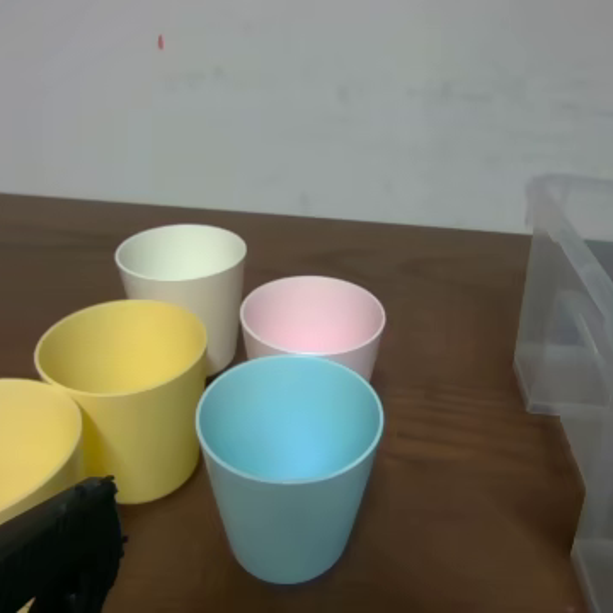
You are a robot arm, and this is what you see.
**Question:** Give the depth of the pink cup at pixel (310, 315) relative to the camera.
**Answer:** approximately 368 mm

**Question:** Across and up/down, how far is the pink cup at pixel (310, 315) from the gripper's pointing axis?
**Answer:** left: 42 mm, down: 94 mm

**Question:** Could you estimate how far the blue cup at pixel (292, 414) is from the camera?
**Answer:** approximately 278 mm

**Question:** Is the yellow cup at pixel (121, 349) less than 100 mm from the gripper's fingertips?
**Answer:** no

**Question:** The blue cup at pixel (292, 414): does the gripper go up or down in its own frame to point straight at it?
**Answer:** down

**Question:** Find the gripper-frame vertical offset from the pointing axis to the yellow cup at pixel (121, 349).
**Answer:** down: 87 mm

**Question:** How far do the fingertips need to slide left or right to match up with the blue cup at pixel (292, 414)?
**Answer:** left: 41 mm

